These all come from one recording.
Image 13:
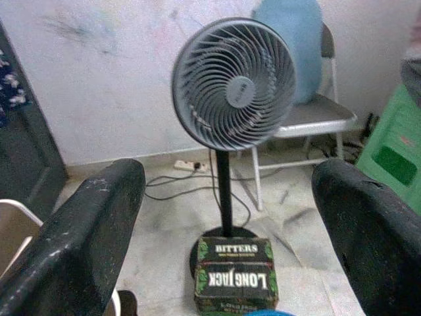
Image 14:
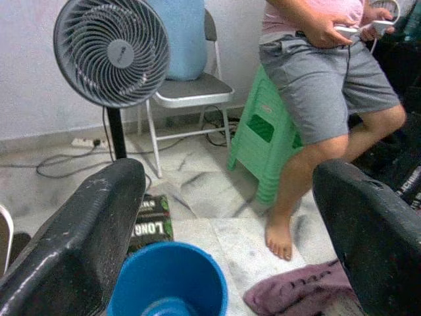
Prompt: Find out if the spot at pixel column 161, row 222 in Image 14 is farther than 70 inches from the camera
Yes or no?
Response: no

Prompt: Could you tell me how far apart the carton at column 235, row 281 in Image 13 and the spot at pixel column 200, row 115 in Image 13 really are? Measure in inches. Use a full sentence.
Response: The estimated distance from the spot at pixel column 200, row 115 in Image 13 to the carton at column 235, row 281 in Image 13 is 19.3 inches.

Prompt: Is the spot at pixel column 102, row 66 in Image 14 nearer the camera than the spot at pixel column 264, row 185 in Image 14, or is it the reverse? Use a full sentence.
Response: Comparing how far the spot at pixel column 102, row 66 in Image 14 and the spot at pixel column 264, row 185 in Image 14 are from the camera, the nearer is the spot at pixel column 102, row 66 in Image 14.

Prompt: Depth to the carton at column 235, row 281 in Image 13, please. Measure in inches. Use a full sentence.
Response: The carton at column 235, row 281 in Image 13 has a depth from the camera of 29.7 inches.

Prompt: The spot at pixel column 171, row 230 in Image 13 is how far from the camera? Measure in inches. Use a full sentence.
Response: The spot at pixel column 171, row 230 in Image 13 sits 42.6 inches from the camera.

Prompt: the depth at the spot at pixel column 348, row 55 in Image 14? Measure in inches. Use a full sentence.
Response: The spot at pixel column 348, row 55 in Image 14 lies at roughly 36.1 inches from the camera.

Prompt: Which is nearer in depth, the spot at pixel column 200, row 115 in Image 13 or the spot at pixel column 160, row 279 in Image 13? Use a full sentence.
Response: Between the spot at pixel column 200, row 115 in Image 13 and the spot at pixel column 160, row 279 in Image 13, the one that comes first in depth is the spot at pixel column 200, row 115 in Image 13.

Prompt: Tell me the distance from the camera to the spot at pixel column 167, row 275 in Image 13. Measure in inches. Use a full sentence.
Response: Looking through the camera, the spot at pixel column 167, row 275 in Image 13 is about 36.4 inches away.

